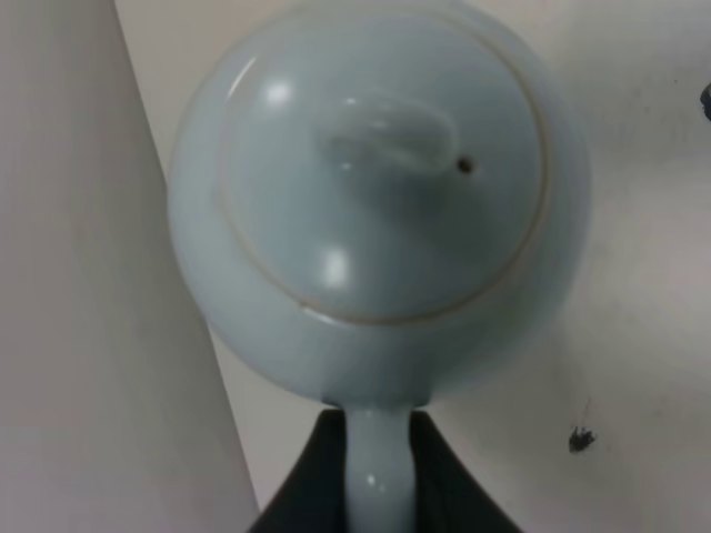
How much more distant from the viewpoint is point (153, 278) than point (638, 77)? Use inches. 8.2
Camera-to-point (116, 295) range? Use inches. 15.2
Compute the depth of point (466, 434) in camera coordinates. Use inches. 10.1
